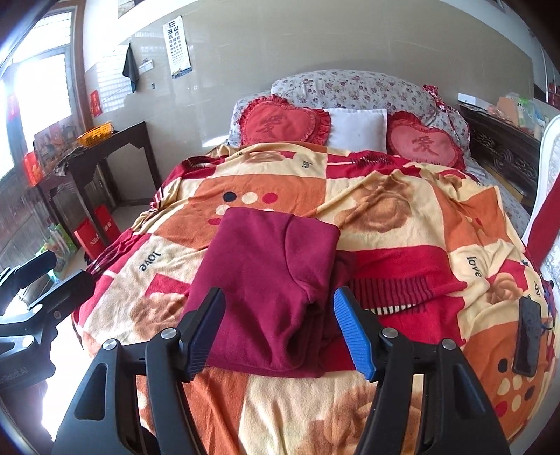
point x=415, y=293 z distance from camera - 10.2 inches
point x=211, y=315 camera depth - 3.7 inches
camera depth of point x=150, y=135 - 58.3 inches
